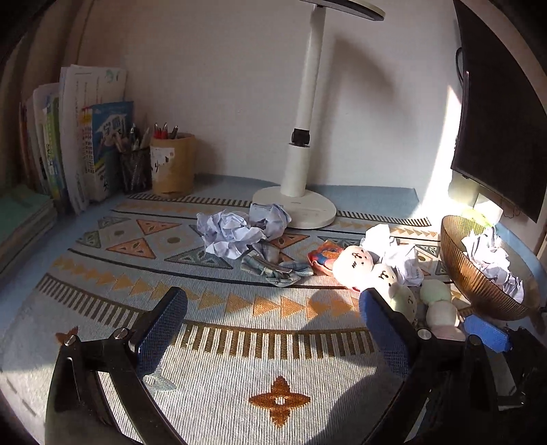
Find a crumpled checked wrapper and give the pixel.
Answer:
(273, 267)

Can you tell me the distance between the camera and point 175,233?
0.934 feet

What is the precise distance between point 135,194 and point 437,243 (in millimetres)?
659

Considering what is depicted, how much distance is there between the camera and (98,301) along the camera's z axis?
0.514ft

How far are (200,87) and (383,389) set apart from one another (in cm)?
55.9

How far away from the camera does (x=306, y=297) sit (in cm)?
21.1

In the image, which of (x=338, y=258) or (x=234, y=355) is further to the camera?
(x=338, y=258)

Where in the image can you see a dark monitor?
[495, 102]

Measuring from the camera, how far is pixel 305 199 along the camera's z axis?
402 millimetres

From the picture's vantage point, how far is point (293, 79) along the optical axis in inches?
13.92

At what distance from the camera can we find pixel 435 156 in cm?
41.6

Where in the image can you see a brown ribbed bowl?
[479, 284]

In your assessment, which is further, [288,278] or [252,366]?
[288,278]

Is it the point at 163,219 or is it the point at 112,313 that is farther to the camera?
the point at 163,219

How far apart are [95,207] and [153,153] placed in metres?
0.17

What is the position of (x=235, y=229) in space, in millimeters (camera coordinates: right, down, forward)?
(-42, 1, 247)

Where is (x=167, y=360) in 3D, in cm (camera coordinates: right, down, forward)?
(-8.3, 10.6, 13.0)

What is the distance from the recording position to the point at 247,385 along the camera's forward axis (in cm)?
12.5

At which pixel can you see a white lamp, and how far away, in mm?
(301, 191), 403 mm

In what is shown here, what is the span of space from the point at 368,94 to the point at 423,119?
170 millimetres

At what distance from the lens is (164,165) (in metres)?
0.34
